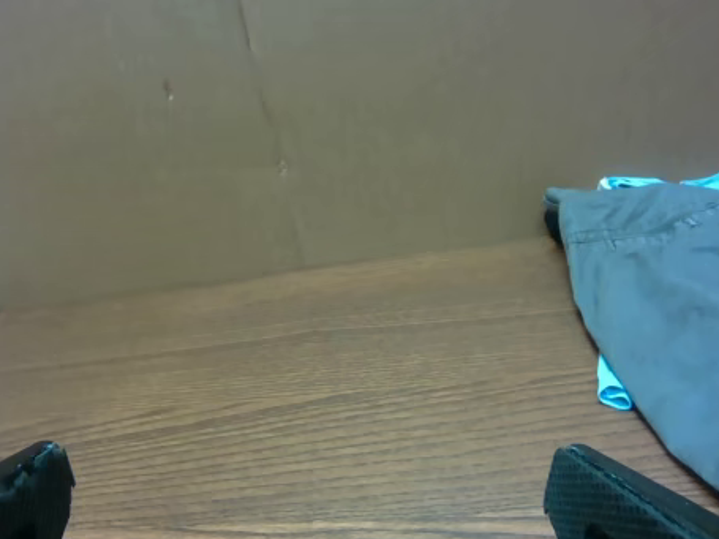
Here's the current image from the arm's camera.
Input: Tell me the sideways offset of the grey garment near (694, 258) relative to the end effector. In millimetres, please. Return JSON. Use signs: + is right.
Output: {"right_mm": 302}
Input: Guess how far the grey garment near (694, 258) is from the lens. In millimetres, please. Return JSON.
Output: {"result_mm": 399}
